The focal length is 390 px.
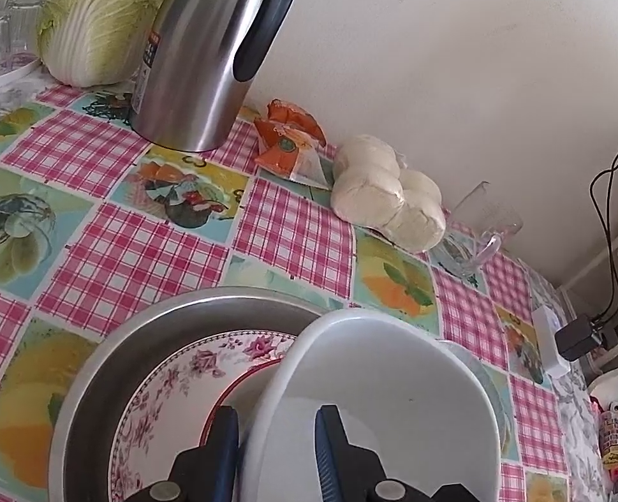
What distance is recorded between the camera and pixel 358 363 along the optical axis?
0.15m

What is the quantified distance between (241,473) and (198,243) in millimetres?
263

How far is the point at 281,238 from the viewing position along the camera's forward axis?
0.38 m

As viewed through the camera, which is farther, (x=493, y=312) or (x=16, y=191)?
(x=493, y=312)

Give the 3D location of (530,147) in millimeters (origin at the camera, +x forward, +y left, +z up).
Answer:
(591, -386, 194)

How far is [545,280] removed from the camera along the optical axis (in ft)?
2.36

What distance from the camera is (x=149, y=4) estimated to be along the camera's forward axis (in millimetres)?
355

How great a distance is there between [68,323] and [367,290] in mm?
280

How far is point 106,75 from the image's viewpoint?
403 mm

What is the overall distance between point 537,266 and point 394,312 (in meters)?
0.55

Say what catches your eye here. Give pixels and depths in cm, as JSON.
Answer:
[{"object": "cabbage", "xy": [104, 7], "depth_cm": 32.2}, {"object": "steel thermos", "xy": [213, 39], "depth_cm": 33.7}, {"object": "floral plate", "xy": [175, 415], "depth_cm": 18.7}, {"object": "round metal pan", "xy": [122, 351], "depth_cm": 17.6}, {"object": "large white bowl", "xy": [377, 421], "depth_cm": 16.3}]

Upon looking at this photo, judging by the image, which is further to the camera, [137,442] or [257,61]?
[257,61]

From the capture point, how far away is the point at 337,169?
18.61 inches

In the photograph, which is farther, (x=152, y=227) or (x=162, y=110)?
(x=162, y=110)

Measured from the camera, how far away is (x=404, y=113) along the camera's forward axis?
1.914 ft

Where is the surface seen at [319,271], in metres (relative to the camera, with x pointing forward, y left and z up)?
(0.382, -0.011, -0.020)

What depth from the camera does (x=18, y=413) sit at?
17.2 cm

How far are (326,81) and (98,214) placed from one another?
39.9 centimetres
